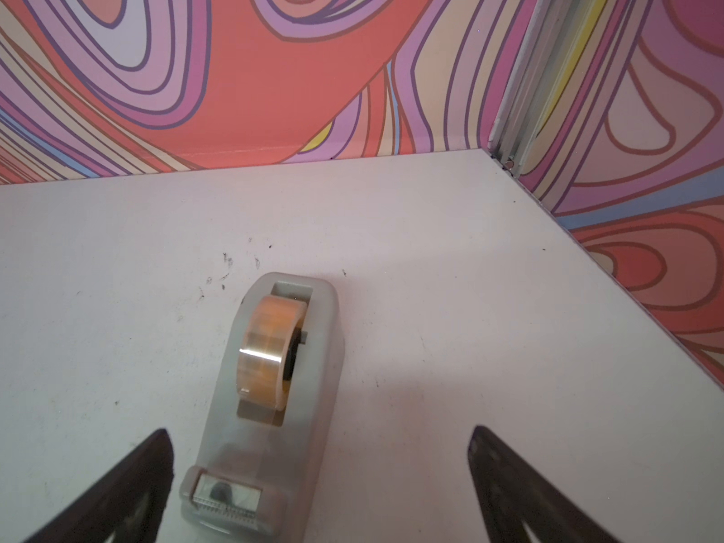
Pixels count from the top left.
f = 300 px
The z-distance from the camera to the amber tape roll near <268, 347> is 13.2 cm.
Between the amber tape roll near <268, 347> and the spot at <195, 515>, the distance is 6.3 cm.
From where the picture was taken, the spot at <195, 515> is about 10.8 cm away.
